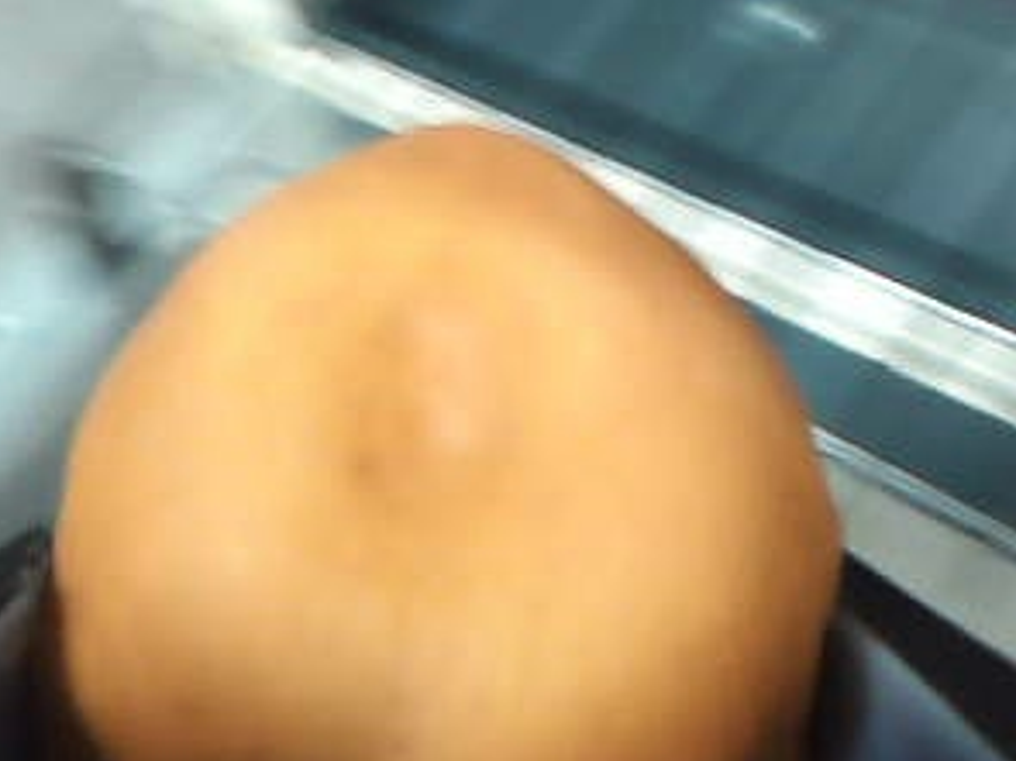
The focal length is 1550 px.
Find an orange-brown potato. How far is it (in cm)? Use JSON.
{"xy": [449, 549], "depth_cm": 9.4}
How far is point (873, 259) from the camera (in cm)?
27.3
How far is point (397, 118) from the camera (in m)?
0.313
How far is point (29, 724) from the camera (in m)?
0.114
